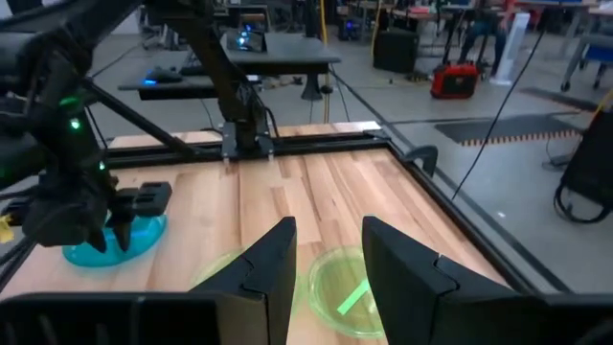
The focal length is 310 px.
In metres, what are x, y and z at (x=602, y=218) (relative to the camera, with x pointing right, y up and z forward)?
(1.815, -0.268, 1.882)

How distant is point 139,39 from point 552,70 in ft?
21.83

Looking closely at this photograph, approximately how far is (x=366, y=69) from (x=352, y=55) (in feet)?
2.04

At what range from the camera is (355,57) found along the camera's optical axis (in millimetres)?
5235

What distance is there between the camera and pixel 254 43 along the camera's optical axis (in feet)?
3.84

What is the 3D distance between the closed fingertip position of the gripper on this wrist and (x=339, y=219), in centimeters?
47.1

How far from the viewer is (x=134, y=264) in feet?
1.55

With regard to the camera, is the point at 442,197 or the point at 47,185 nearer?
the point at 47,185

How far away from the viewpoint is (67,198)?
12.53 inches

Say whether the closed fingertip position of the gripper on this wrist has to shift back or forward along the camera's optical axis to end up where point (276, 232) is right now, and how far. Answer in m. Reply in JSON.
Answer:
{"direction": "back", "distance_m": 0.019}

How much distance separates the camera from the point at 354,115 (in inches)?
125.69

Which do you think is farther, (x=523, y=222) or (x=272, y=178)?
(x=523, y=222)

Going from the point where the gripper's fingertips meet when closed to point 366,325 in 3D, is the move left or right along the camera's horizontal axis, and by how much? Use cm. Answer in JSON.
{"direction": "right", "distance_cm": 6.7}

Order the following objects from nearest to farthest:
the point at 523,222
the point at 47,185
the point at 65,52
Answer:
1. the point at 65,52
2. the point at 47,185
3. the point at 523,222

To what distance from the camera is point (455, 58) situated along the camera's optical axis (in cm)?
430.8

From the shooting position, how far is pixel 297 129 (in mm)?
894

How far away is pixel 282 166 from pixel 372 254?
64.0 cm

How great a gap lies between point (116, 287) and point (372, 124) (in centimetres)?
74.3

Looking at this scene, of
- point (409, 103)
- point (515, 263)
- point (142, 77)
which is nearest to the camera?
point (515, 263)

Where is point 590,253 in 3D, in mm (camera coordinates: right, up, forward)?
(1578, -434, 1707)

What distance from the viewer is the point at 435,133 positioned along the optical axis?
9.558ft

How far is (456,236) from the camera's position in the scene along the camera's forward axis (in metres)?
0.54

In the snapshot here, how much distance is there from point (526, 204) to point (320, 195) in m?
2.06

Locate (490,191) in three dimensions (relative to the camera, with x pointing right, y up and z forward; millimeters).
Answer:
(1319, -115, 2199)

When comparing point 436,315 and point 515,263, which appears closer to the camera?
point 436,315

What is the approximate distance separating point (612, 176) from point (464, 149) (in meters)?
0.96

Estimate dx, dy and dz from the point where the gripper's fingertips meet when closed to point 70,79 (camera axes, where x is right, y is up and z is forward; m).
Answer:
(-0.237, 0.111, 0.188)
